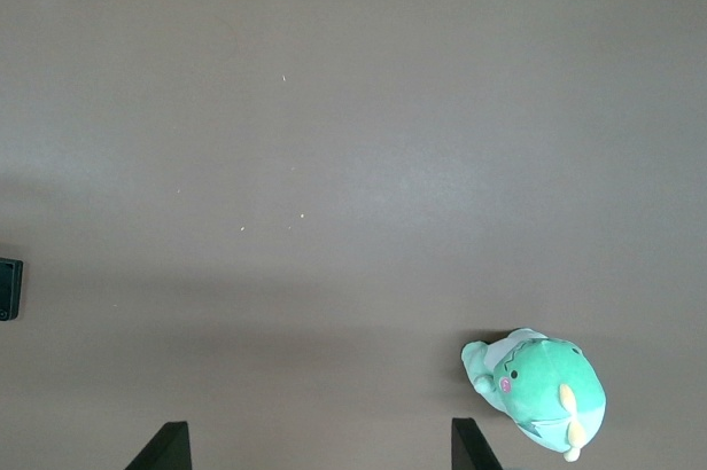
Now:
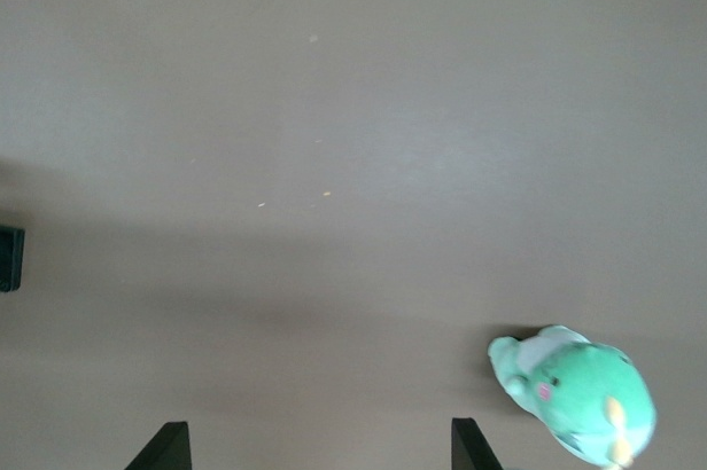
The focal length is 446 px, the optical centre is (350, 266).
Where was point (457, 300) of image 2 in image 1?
[428, 309]
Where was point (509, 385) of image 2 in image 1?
[477, 384]
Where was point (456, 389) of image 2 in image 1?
[433, 394]
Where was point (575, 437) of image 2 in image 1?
[535, 424]
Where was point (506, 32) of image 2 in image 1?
[456, 65]
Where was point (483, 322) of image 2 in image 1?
[454, 329]
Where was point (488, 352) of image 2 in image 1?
[461, 357]
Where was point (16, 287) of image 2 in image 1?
[14, 316]
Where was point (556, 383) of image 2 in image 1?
[514, 375]
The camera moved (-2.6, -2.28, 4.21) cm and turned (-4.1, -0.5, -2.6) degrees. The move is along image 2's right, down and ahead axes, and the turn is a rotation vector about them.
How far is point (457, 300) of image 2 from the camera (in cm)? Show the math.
In image 1: (428, 309)
Lens distortion: small
With the camera's turn undone = (428, 309) rotated by (4.1, 0.5, 2.6) degrees = (430, 281)
Shift in x = 430 − 457 = -27 px
Pixels from centre = 430 − 350 = 80 px
Depth = (focal length × move right − pixels from centre × move ahead) ÷ shift = (446 × (-2.6) − 80 × 4.21) ÷ (-27) = (-1159.6 − 336.8) ÷ (-27) = -1496.4 ÷ (-27) = 55.4 cm
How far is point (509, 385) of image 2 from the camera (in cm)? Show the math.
In image 1: (477, 384)
Lens distortion: small
With the camera's turn undone = (477, 384) rotated by (4.1, 0.5, 2.6) degrees = (474, 356)
Shift in x = 474 − 509 = -35 px
Pixels from centre = 474 − 350 = 124 px
Depth = (focal length × move right − pixels from centre × move ahead) ÷ shift = (446 × (-2.6) − 124 × 4.21) ÷ (-35) = (-1159.6 − 522.04) ÷ (-35) = -1681.64 ÷ (-35) = 48.0 cm
